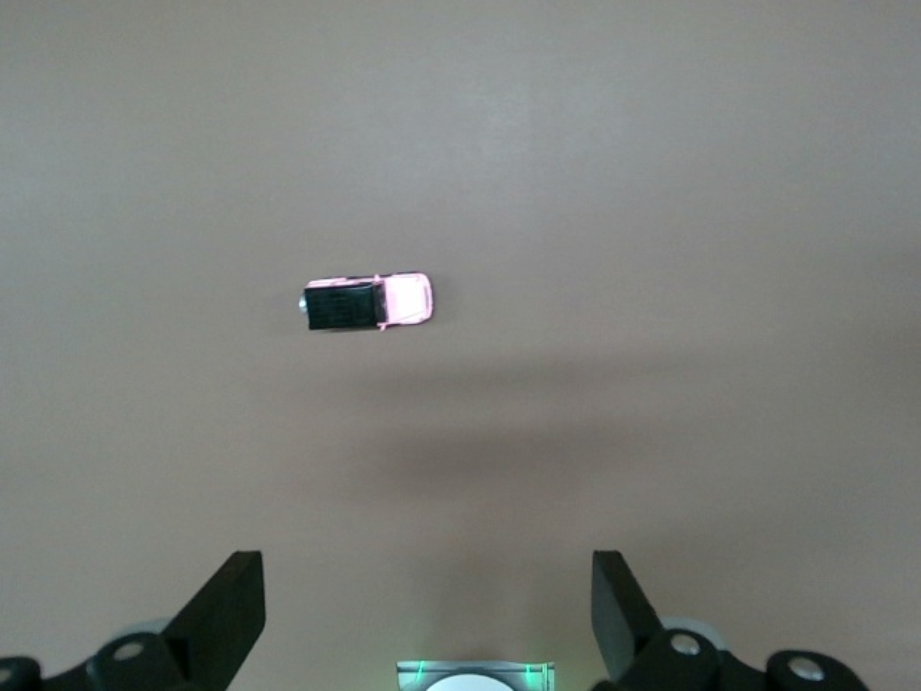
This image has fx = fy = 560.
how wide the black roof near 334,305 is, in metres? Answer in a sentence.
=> The real-world width of the black roof near 334,305 is close to 0.043 m.
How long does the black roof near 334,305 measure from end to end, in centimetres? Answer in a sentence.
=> Along its longest axis, the black roof near 334,305 measures 7.6 cm.
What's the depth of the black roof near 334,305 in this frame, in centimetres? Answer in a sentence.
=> The estimated depth of the black roof near 334,305 from the camera is 55.2 cm.
